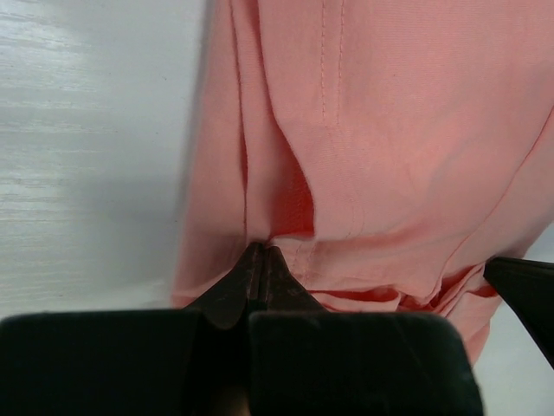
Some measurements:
[request] Tell me if the spot at (99, 308) is beyond 300 millimetres from the camera. (yes/no)
[reply] No
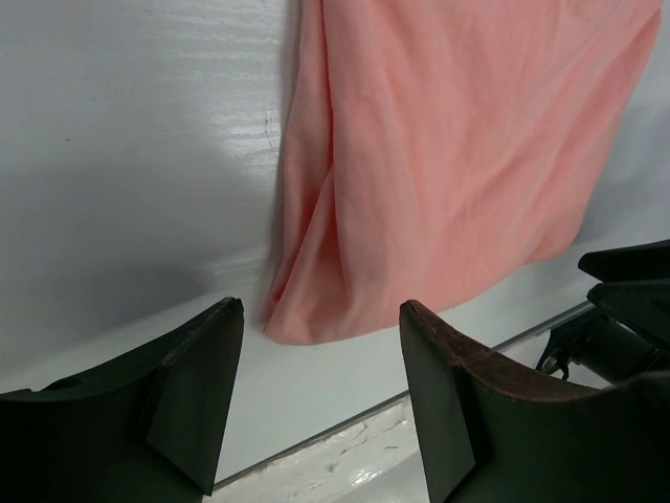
[request] Tell me if the spot at (35, 290) is beyond 50 millimetres from the camera. (yes/no)
[reply] Yes
